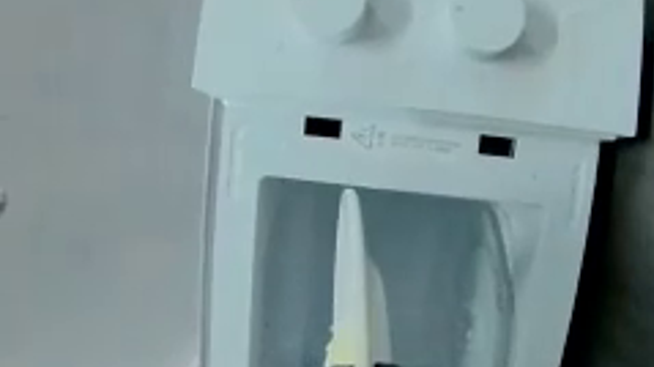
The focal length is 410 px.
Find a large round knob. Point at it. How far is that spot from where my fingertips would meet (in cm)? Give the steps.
Where the fingertips would meet: pixel (345, 363), depth ~ 10.7 cm
Large round knob: pixel (488, 17), depth ~ 19.4 cm
Ahead = object depth - fingertip depth = 19.4 - 10.7 = 8.7 cm
Right of the fingertips ~ 6.5 cm
Down from the fingertips ~ -12.8 cm
Distance = sqrt(ahead**2 + right**2 + down**2) = sqrt(8.7**2 + 6.5**2 + (-12.8)**2) = 16.8 cm
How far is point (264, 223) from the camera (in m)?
0.259
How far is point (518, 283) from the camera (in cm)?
26.1
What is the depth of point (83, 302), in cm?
274.2
